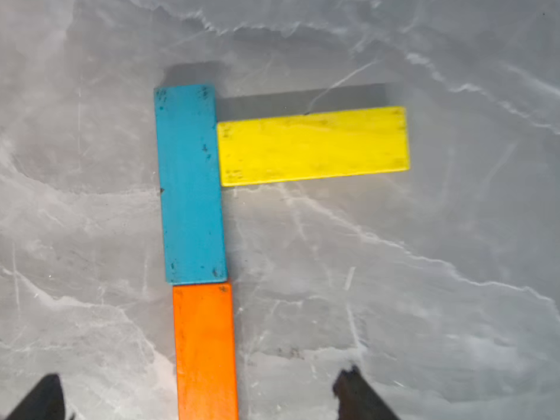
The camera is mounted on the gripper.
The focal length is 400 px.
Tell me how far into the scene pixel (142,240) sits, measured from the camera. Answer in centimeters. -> approx. 20.2 centimeters
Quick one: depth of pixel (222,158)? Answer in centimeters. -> approx. 19.0 centimeters
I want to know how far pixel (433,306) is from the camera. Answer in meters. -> approx. 0.228 meters
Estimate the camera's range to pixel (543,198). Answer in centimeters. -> approx. 23.3 centimeters
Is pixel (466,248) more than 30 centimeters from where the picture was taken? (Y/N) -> N
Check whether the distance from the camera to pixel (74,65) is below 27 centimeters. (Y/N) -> Y
